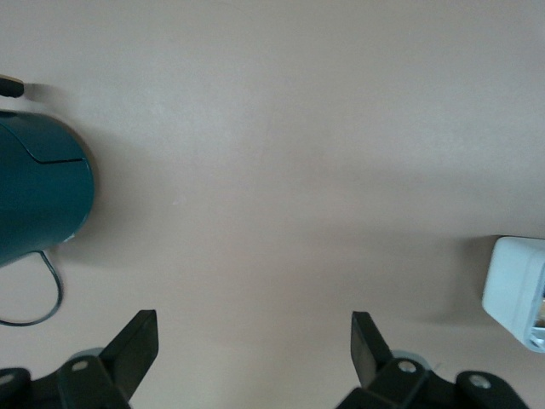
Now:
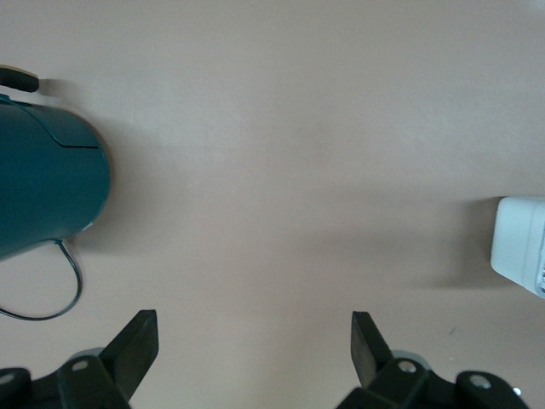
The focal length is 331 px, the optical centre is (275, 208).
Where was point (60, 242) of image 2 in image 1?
[42, 253]
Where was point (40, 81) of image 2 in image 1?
[25, 86]
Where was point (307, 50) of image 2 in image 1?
[306, 70]
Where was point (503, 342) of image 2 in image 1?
hidden
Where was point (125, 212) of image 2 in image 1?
[109, 224]
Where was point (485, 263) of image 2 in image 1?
[476, 302]
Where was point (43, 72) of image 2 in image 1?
[29, 76]
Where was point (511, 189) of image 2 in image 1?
[509, 229]
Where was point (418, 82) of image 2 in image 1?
[421, 110]
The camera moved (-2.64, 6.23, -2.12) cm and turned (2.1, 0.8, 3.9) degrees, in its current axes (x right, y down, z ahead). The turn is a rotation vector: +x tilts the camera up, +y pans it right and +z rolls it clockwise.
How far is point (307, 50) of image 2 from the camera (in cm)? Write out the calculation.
Same point in image 1: (306, 70)
Lens distortion: small
Corrected for the turn = (306, 70) rotated by (-2.1, -0.8, -3.9) degrees = (292, 83)
Parallax in y = 83 - 50 = 33 px
Pixels from centre = 83 - 208 = -125 px
Depth = (focal length × move down - pixels from centre × move ahead) / parallax = (331 × 6.23 - (-125) × (-2.12)) / 33 = (2062.13 - 265) / 33 = 1797.13 / 33 = 54.5 cm
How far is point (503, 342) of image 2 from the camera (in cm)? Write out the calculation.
Same point in image 1: hidden, so can't triangulate
Depth by eye ≈ 63.8 cm
